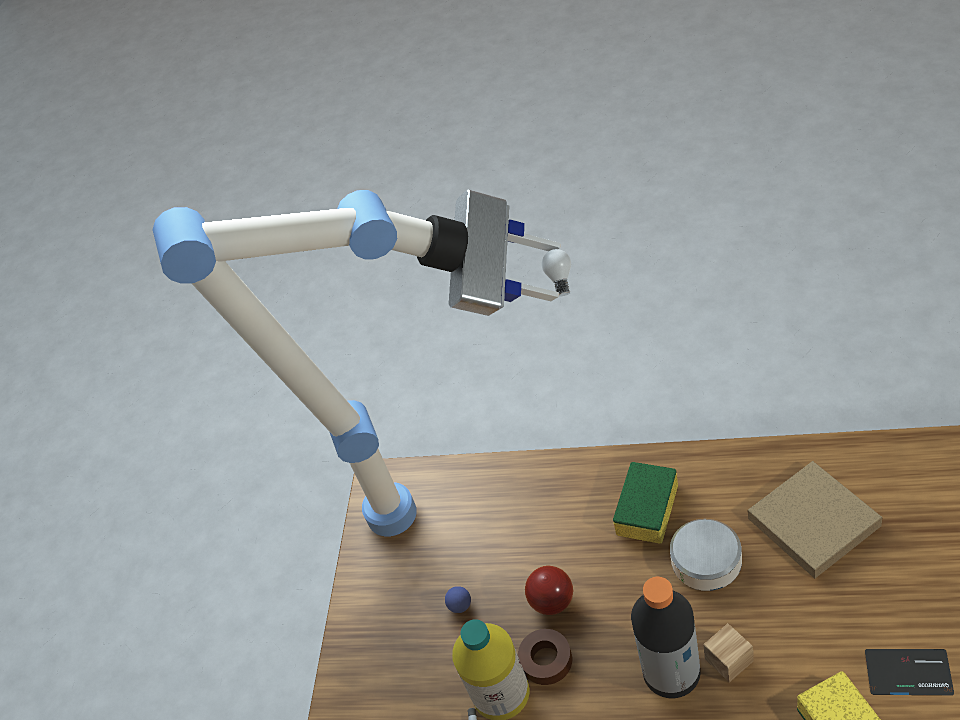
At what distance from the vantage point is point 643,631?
1.15 metres

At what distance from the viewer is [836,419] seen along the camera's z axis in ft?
8.16

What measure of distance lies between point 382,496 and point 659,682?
0.42m

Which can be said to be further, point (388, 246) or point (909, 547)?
point (909, 547)

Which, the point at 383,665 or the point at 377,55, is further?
the point at 377,55

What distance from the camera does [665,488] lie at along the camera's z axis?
4.536ft

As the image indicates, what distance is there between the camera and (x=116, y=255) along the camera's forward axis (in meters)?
3.44

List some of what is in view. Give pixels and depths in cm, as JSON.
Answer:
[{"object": "card", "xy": [909, 672], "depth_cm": 120.4}, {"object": "block", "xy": [728, 652], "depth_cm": 122.2}]

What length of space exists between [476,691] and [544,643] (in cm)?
12.6

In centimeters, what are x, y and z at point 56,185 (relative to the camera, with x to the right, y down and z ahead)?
(-146.2, -60.2, 377.4)

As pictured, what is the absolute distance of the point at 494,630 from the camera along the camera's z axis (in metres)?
1.21

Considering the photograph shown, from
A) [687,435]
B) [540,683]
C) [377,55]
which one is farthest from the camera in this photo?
[377,55]

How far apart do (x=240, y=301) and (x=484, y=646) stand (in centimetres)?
44.9

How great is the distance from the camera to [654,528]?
1.35 m

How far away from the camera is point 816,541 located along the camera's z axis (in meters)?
1.31

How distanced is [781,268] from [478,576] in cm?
170.8

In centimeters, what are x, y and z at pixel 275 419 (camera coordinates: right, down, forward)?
(-53.2, 15.5, 284.2)

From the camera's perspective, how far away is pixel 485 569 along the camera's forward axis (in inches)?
55.19
